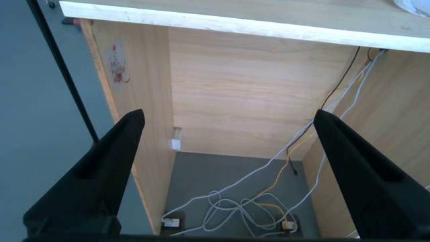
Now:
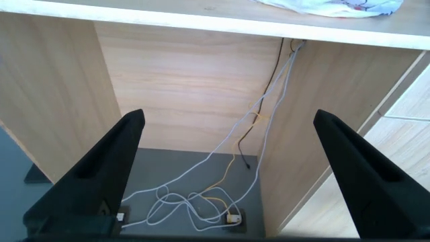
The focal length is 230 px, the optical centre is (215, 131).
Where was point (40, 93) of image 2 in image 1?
[142, 103]
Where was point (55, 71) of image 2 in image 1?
[149, 80]
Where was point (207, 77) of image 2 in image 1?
[272, 84]
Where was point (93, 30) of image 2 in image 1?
[165, 35]
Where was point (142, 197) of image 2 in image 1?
[195, 203]
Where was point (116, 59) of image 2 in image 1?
[182, 65]
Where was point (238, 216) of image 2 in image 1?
[293, 223]
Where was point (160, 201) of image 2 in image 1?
[214, 207]
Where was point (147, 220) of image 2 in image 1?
[204, 226]
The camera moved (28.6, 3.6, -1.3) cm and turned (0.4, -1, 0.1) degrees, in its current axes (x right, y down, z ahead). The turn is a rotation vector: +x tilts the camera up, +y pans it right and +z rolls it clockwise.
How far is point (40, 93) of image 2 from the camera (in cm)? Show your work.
In image 1: (142, 103)
Lens distortion: small
Without the rotation = (142, 103) rotated by (-0.4, 1, -0.1) degrees = (146, 105)
Shift in x = 146 - 40 = 106 px
Pixels from centre = 146 - 215 = -69 px
Depth = (focal length * move right - pixels from centre * move ahead) / shift = (230 * 28.6 - (-69) * (-1.3)) / 106 = (6578 - 89.7) / 106 = 6488.3 / 106 = 61.2 cm
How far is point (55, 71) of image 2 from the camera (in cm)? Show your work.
In image 1: (149, 80)
Lens distortion: small
Without the rotation = (149, 80) rotated by (-0.4, 1, -0.1) degrees = (153, 82)
Shift in x = 153 - 55 = 98 px
Pixels from centre = 153 - 215 = -62 px
Depth = (focal length * move right - pixels from centre * move ahead) / shift = (230 * 28.6 - (-62) * (-1.3)) / 98 = (6578 - 80.6) / 98 = 6497.4 / 98 = 66.3 cm
